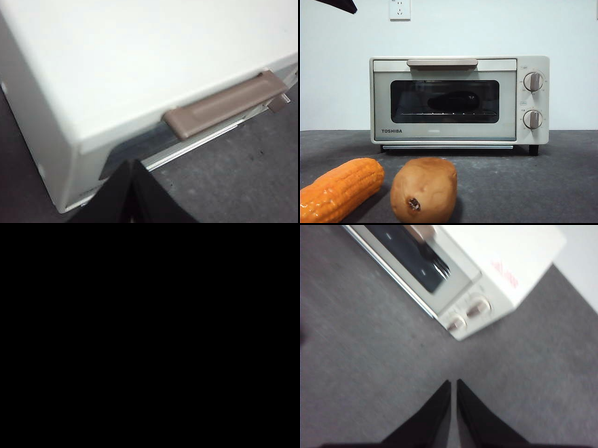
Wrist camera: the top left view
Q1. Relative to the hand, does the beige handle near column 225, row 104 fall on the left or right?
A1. It's right for the beige handle near column 225, row 104.

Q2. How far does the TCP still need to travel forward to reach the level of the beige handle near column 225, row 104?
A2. Something like 0.144 metres.

